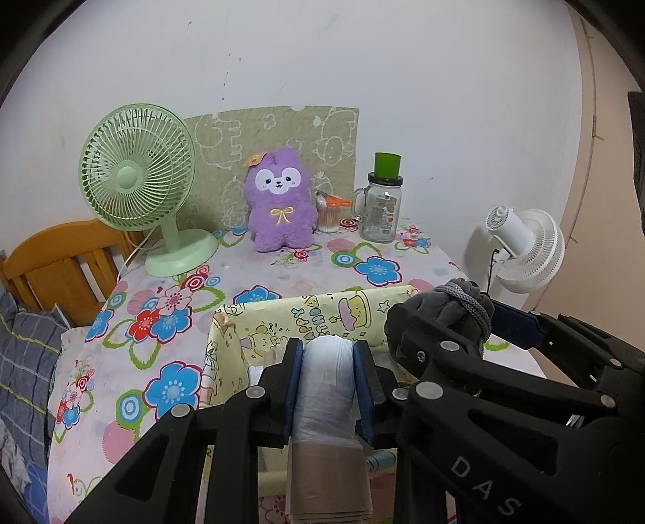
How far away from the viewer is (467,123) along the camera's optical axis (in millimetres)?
502

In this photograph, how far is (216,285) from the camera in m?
0.39

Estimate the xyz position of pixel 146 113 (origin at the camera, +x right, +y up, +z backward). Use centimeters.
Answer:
(-25.2, 23.8, -21.9)

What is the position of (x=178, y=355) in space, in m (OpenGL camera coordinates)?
(-0.191, -0.096, -0.273)

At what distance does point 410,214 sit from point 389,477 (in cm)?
63.3

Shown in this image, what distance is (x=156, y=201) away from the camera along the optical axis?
0.987ft

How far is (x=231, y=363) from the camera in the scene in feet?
0.67

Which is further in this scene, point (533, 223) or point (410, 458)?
point (533, 223)

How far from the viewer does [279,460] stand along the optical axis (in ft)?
0.50

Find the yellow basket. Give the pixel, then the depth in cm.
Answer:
[257,321], 21.9 cm

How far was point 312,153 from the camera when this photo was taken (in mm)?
511

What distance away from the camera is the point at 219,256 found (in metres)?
0.46

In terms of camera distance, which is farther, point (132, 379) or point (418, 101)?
point (418, 101)

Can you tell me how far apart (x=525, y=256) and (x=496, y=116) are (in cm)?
43.9

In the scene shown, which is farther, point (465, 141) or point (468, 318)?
point (465, 141)

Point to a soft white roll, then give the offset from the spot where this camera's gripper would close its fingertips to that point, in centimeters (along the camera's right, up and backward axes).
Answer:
[327,387], offset (0.1, -0.6, 4.0)

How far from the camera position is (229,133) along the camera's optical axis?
0.44 meters

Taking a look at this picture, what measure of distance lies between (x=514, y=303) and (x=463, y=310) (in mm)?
1357

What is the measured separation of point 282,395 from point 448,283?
0.317 ft
